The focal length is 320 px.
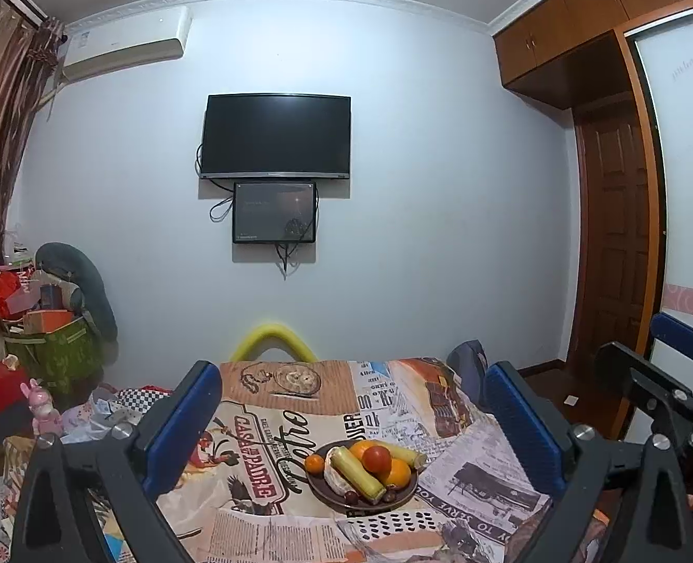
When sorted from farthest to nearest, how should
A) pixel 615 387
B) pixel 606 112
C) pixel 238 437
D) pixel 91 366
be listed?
pixel 606 112
pixel 91 366
pixel 238 437
pixel 615 387

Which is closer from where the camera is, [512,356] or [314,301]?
[314,301]

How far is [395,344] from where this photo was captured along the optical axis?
1.72 meters

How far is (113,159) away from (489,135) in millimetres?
2163

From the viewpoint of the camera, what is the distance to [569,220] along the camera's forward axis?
1.90 m

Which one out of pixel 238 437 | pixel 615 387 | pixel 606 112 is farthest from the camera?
pixel 606 112

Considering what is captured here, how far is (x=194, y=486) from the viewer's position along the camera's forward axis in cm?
39.9

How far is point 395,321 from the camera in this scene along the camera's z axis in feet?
5.58

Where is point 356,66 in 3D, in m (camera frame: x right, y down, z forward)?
(0.050, -1.169, 1.451)

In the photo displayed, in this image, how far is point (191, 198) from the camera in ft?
4.57

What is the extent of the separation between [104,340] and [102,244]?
49.9 centimetres

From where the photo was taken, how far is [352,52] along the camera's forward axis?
56.36 inches

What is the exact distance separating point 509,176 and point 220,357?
6.502 feet

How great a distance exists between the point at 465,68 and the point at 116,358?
269.0cm

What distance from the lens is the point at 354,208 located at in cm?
156.7

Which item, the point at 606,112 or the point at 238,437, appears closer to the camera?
the point at 238,437

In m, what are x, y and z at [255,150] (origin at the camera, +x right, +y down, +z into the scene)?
(-0.428, -0.607, 1.361)

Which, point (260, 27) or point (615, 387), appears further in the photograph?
point (260, 27)

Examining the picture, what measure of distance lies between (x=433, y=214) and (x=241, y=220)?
995 mm

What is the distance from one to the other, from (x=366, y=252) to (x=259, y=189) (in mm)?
618

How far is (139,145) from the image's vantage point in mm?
1283

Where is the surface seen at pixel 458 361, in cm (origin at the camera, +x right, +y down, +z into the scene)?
(61.0, 44.0, 163.4)

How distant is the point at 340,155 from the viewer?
4.769ft
